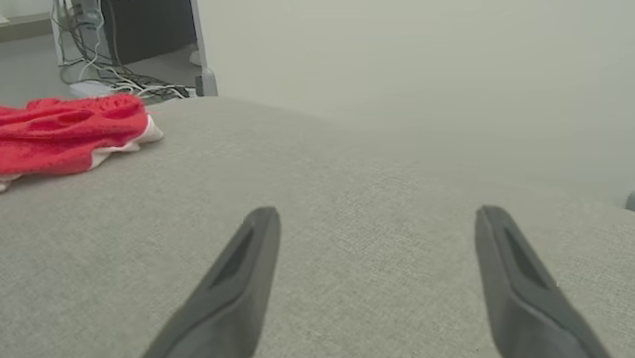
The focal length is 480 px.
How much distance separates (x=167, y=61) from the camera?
2.458 m

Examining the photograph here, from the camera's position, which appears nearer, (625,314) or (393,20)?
(625,314)

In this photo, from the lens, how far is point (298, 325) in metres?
0.244

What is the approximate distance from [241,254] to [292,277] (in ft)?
0.619

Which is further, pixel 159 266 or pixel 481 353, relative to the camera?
pixel 159 266

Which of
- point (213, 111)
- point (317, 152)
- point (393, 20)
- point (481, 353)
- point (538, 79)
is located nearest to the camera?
point (481, 353)

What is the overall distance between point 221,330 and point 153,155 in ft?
1.297

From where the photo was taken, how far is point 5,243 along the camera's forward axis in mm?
335

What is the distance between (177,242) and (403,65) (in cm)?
59.8

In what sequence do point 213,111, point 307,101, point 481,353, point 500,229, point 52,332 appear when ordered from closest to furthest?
1. point 500,229
2. point 481,353
3. point 52,332
4. point 213,111
5. point 307,101

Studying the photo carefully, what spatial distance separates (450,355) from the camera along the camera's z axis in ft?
0.721

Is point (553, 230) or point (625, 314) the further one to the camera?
point (553, 230)

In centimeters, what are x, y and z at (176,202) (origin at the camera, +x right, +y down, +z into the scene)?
(-10.3, 1.7, 36.6)

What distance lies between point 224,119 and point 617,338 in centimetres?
43.0

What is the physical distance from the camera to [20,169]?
39.8 centimetres

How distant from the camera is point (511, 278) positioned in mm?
80

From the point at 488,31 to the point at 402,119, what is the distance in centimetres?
22.7

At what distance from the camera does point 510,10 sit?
653 mm

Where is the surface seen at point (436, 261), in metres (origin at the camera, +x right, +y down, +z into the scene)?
(0.071, 0.049, 0.283)

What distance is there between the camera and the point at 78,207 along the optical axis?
1.211 feet

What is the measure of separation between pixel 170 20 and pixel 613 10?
2357 millimetres

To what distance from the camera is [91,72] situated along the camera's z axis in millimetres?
2239

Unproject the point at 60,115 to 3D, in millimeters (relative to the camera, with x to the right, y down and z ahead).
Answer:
(-215, -54, 426)
